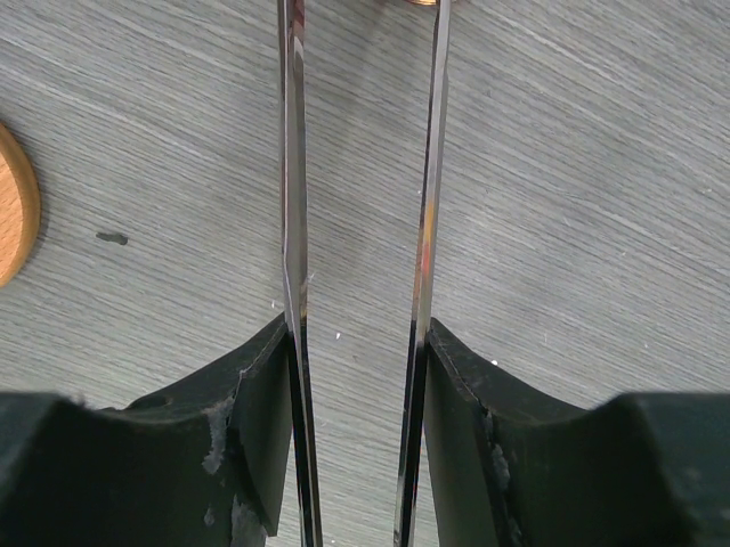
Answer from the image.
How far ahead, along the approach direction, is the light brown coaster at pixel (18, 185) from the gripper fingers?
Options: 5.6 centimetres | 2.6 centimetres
5.6 centimetres
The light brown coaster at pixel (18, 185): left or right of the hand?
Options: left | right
left
